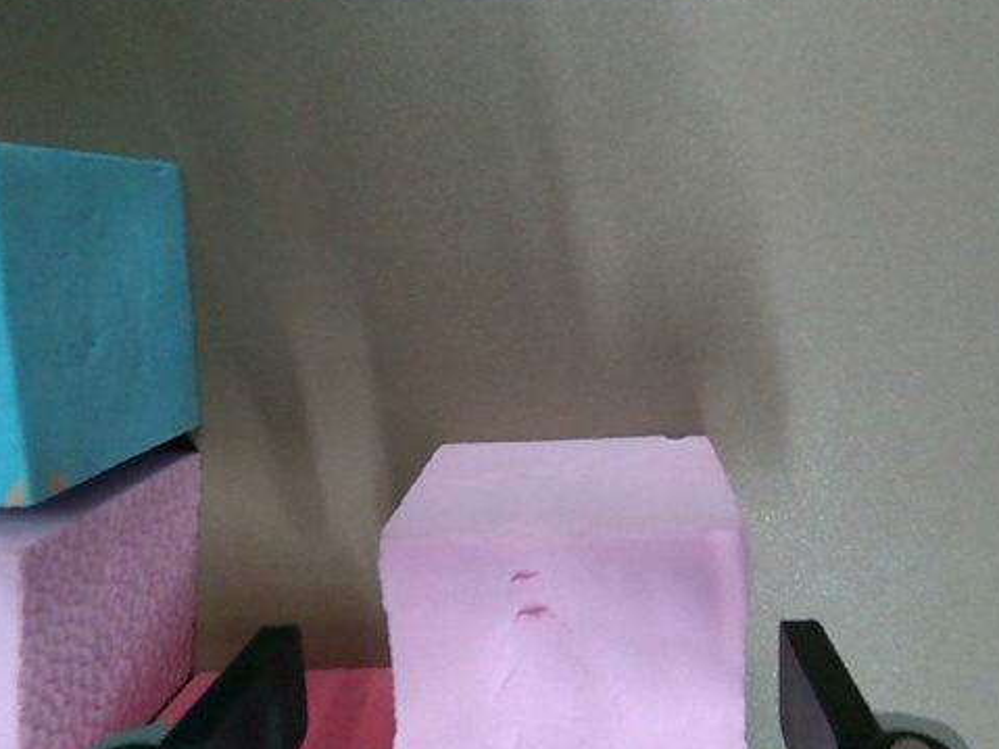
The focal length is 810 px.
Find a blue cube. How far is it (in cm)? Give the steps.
Position in the image: (61, 372)
Edge pixels: (61, 151), (61, 489)
Apparent span = 489 - 151 = 338 px
True span ≈ 6.1 cm
Depth = focal length * true span / apparent span = 810 * 6.1 / 338 = 14.6 cm
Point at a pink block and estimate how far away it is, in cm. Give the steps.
Position in the image: (566, 581)
Edge pixels: (391, 637), (743, 637)
Apparent span = 743 - 391 = 352 px
True span ≈ 5.6 cm
Depth = focal length * true span / apparent span = 810 * 5.6 / 352 = 12.9 cm
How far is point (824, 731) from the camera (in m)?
0.118
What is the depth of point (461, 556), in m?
0.127
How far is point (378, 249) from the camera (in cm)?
18.6
